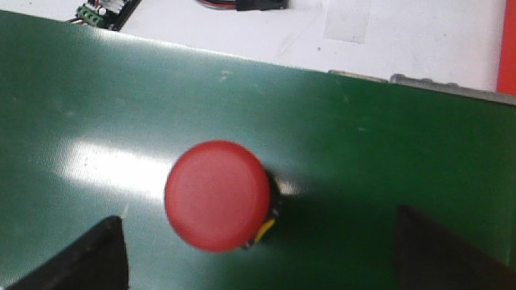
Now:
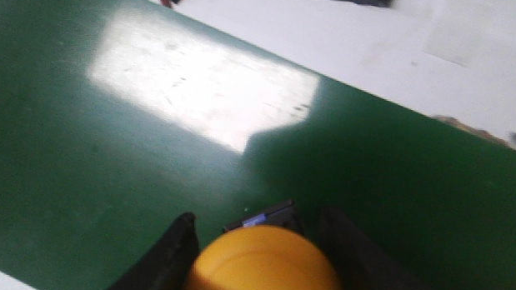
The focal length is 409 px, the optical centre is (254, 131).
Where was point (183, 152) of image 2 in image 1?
[123, 140]
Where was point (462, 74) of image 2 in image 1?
[358, 49]
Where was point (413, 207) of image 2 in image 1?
[319, 144]
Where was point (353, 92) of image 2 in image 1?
[253, 63]
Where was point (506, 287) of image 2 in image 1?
[409, 195]
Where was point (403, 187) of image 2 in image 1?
[308, 131]
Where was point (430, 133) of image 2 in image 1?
[319, 83]
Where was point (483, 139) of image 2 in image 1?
[361, 79]
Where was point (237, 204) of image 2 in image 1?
hidden
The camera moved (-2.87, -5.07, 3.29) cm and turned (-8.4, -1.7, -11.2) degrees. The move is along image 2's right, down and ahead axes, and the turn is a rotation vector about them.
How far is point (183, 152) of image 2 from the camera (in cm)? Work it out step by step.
Match in image 1: (123, 140)
Lens distortion: small
With the camera's turn undone = (123, 140) rotated by (8.4, 1.7, 11.2) degrees = (141, 56)
Parallax in y = 56 - 152 = -96 px
Pixels from centre = 56 - 131 = -75 px
Depth = (focal length × move down - pixels from centre × move ahead) / parallax = (409 × (-5.07) - (-75) × 3.29) / (-96) = (-2073.63 - (-246.75)) / (-96) = -1826.88 / (-96) = 19.0 cm
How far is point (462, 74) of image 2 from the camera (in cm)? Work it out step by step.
Match in image 1: (358, 49)
Lens distortion: small
With the camera's turn undone = (358, 49) rotated by (8.4, 1.7, 11.2) degrees = (396, 8)
Parallax in x = 396 - 462 = -66 px
Pixels from centre = 396 - 254 = 142 px
Depth = (focal length × move right - pixels from centre × move ahead) / parallax = (409 × (-2.87) - 142 × 3.29) / (-66) = (-1173.83 - 467.18) / (-66) = -1641.01 / (-66) = 24.9 cm
